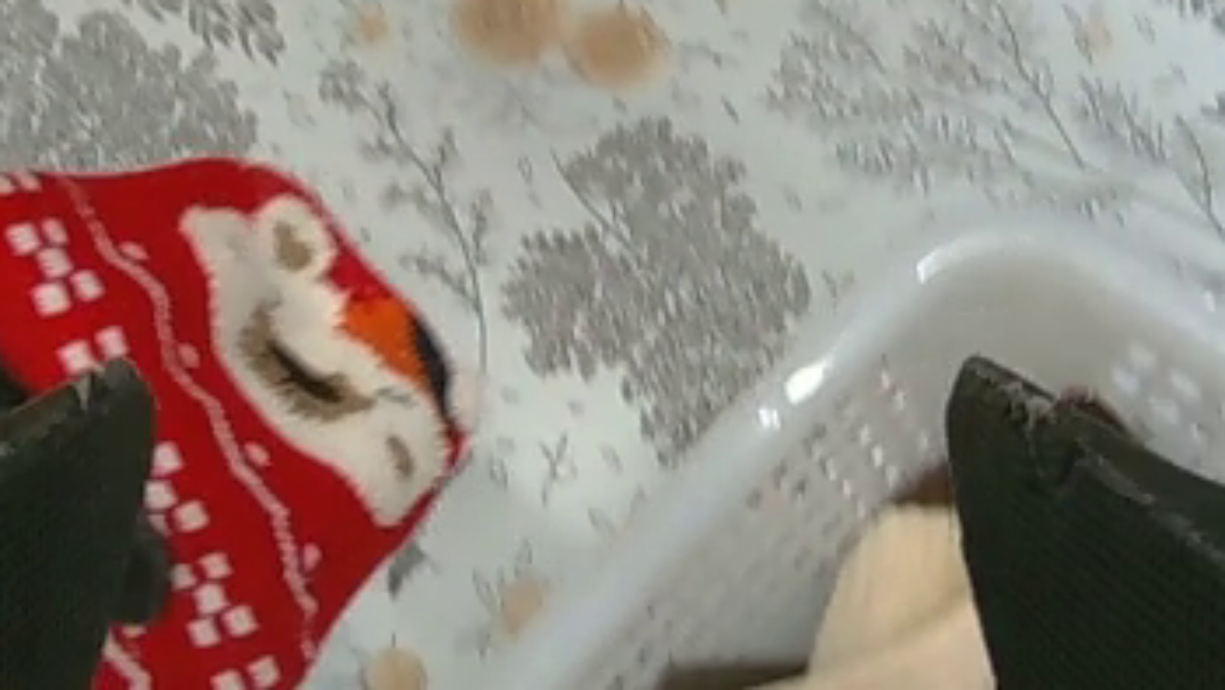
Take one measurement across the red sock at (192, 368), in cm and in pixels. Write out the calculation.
Actual size ≈ 6.9 cm
Endpoints: (122, 176), (304, 672)
Size in pixels = √((304 - 122)² + (672 - 176)²) = 528 px
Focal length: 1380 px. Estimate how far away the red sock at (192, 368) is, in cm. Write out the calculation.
Depth = focal length × actual size / size in pixels = 1380 × 6.9 / 528 = 18.0 cm
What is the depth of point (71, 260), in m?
0.17
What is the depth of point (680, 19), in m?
0.46
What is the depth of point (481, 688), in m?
0.30
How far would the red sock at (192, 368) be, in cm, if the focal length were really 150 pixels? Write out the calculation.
Depth = focal length × actual size / size in pixels = 150 × 6.9 / 528 = 2.0 cm
